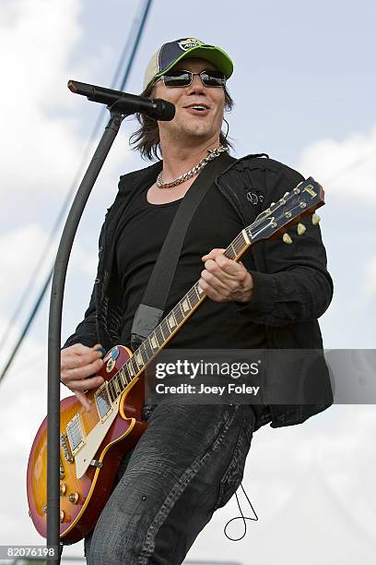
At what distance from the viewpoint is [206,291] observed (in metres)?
4.17

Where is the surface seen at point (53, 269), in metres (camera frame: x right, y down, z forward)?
(-0.28, -0.03, 4.03)

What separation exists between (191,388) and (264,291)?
0.40 meters

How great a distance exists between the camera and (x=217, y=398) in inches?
179

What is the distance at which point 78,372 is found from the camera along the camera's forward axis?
5228 millimetres

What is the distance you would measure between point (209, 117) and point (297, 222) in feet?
3.83

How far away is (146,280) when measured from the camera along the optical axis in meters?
5.14

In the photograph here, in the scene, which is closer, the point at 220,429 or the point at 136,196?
the point at 220,429

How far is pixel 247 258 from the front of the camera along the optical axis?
4.89m

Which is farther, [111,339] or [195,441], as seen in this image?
[111,339]

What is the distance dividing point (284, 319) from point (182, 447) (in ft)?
1.37

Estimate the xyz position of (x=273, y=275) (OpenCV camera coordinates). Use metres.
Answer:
(0.20, -0.02, 4.47)

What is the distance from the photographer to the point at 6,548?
476 centimetres

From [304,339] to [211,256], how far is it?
662 mm

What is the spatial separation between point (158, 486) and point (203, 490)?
0.61 ft

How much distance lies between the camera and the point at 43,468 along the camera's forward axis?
5523 millimetres

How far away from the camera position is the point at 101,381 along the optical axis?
5166mm

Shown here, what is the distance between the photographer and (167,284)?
194 inches

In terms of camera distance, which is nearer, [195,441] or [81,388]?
[195,441]

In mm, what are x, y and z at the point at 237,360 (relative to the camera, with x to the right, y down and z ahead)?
(120, 190, 4692)

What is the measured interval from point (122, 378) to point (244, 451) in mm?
498
